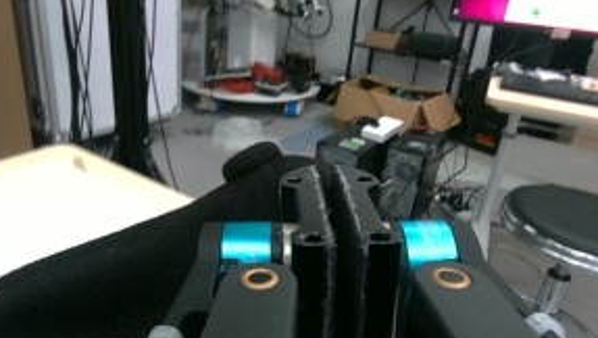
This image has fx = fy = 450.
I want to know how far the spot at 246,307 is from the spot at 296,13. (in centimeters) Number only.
299.7
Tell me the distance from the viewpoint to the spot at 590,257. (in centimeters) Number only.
86.2
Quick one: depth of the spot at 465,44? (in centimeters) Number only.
289.4
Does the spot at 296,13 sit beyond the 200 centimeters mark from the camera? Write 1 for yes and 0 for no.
1
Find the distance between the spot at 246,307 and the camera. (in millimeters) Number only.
63
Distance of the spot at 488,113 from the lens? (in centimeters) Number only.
260.9
